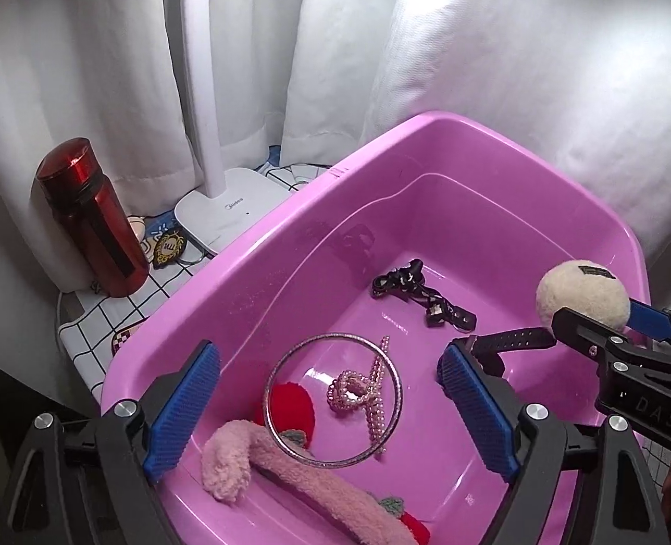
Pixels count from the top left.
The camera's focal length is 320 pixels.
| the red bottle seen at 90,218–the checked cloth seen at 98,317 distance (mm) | 136 |
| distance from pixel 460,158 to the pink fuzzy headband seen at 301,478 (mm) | 319 |
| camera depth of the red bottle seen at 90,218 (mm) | 230 |
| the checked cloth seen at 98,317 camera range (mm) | 300 |
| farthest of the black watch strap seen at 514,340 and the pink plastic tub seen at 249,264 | black watch strap |
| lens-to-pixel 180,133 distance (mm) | 317 |
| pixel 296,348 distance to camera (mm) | 263 |
